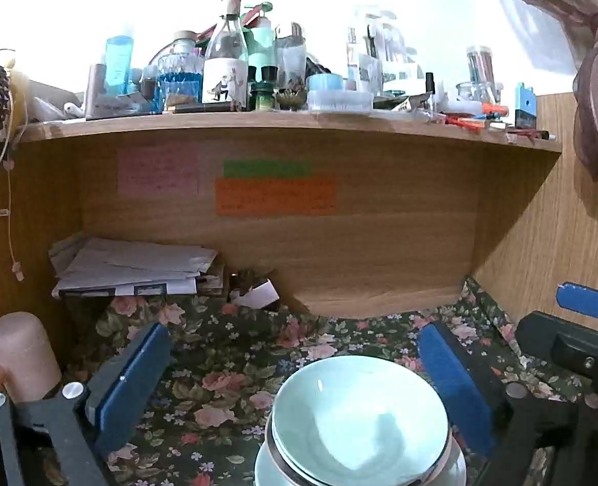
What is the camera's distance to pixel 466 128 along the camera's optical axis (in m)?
0.308

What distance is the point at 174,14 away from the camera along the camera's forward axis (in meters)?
0.411

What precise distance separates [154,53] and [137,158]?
189mm

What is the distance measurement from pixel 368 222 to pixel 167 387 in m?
0.422

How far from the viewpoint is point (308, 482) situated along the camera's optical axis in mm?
167

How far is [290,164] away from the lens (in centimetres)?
50.5

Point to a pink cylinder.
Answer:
(22, 356)

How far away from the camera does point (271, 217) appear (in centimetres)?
52.4

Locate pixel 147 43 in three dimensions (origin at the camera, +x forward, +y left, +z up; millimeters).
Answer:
(419, 264, 346)

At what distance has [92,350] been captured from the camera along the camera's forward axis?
0.350 meters

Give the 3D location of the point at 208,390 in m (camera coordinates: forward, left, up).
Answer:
(0.366, 0.117, -0.194)

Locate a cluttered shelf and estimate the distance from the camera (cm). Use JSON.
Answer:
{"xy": [285, 121], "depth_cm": 28.2}

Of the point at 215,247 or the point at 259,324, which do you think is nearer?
the point at 259,324

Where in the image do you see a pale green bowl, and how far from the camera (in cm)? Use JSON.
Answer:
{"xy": [359, 422], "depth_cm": 25.6}

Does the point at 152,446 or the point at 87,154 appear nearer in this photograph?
the point at 152,446

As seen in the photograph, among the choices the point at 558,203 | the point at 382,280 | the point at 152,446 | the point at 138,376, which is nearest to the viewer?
the point at 138,376

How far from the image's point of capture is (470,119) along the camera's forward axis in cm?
32.5

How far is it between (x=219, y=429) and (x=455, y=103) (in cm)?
50.3

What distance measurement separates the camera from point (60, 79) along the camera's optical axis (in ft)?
1.299

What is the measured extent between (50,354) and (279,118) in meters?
0.356
